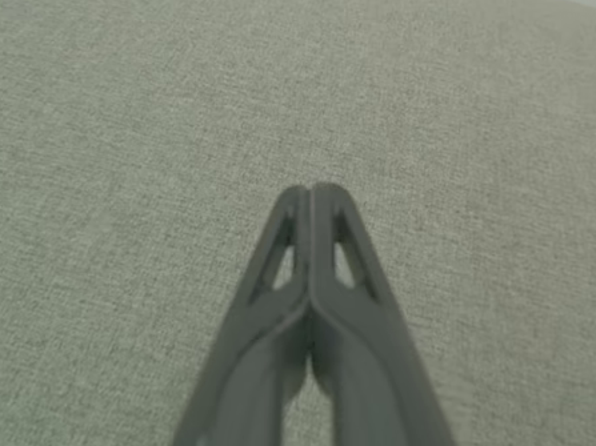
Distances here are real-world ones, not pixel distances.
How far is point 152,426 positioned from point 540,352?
0.393 ft

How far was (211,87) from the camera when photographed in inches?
10.56

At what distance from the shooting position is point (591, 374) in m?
0.201

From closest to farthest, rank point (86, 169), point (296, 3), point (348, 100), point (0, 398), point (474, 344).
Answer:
point (0, 398) < point (474, 344) < point (86, 169) < point (348, 100) < point (296, 3)

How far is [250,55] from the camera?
0.288 metres

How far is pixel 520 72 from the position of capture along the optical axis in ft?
1.043

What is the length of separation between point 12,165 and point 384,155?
0.452 feet

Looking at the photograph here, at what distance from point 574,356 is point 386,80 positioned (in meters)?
0.146

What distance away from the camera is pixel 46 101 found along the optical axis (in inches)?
9.76

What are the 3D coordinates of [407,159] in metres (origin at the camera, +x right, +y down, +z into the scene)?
(0.043, -0.026, 0.254)

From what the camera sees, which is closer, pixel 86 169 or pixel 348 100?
pixel 86 169

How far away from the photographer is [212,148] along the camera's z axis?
0.242 meters

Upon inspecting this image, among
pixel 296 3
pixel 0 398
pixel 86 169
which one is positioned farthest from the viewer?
pixel 296 3

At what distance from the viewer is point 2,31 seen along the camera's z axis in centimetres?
27.8

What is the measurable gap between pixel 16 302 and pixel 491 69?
24.0 centimetres

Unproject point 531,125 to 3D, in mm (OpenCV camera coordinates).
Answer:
(103, -43, 283)

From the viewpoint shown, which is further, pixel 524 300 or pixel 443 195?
pixel 443 195

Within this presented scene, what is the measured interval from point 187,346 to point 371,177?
3.80 inches

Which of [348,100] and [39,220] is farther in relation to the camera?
[348,100]

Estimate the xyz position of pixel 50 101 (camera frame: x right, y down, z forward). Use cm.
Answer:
(-9.7, -4.8, 24.8)

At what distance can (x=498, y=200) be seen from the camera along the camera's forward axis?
0.804ft

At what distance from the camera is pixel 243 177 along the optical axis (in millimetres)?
234

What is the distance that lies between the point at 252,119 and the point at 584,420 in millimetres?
158
